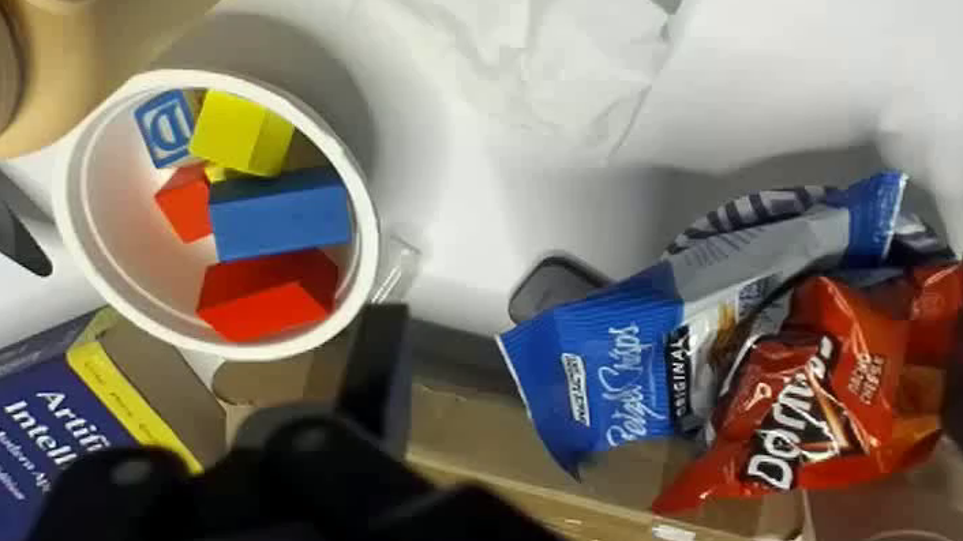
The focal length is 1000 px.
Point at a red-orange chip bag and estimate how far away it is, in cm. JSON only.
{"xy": [825, 417], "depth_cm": 42.1}
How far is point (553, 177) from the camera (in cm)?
49.0
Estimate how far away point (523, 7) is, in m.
0.430
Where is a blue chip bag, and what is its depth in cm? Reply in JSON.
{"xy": [614, 356], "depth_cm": 42.0}
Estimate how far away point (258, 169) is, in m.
0.438
